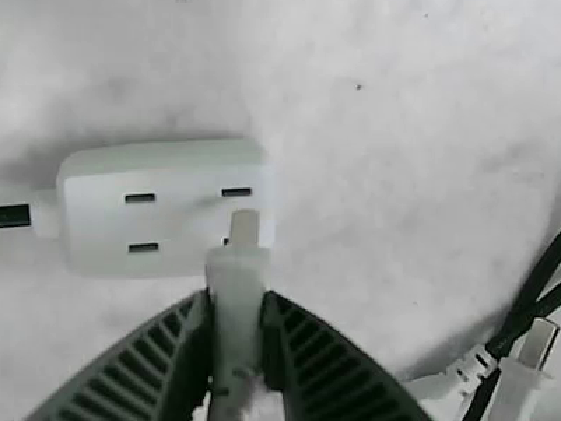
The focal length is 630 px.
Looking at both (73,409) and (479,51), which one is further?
(479,51)

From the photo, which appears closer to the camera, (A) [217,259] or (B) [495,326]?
(A) [217,259]

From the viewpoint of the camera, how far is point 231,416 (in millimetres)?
115

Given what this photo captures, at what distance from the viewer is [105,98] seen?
14.6cm

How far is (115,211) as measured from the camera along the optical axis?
0.482ft

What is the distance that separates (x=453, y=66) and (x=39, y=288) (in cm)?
12.0

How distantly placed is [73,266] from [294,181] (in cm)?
5.9

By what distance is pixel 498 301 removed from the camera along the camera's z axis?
193 millimetres

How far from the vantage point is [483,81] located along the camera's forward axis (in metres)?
0.16

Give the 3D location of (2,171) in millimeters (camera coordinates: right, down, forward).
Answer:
(-67, -9, 149)

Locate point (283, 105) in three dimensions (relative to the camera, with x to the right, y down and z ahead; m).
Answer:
(0.001, -0.026, 0.155)

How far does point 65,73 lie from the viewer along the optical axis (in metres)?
0.14

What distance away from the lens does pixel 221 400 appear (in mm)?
117

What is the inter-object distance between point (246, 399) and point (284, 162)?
0.211 feet

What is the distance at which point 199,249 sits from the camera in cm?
15.5

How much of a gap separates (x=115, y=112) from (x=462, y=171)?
0.300ft

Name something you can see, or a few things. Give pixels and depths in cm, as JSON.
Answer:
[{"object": "white two-prong plug", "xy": [234, 283], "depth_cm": 12.4}, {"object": "white outlet block", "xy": [155, 204], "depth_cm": 14.8}]
